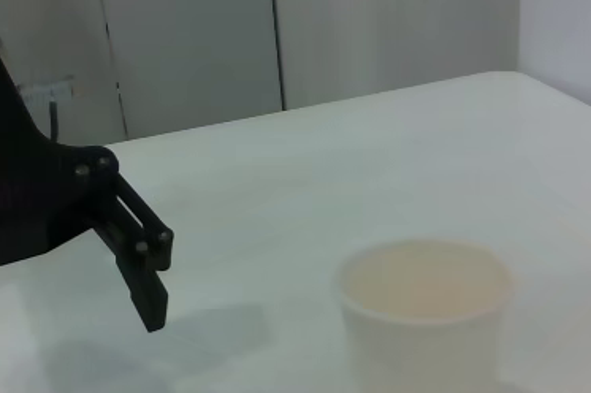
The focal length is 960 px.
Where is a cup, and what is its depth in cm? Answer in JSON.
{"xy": [423, 301], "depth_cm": 42.8}
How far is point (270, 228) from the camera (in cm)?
65.3
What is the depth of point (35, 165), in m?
0.365
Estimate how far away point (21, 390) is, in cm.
50.7
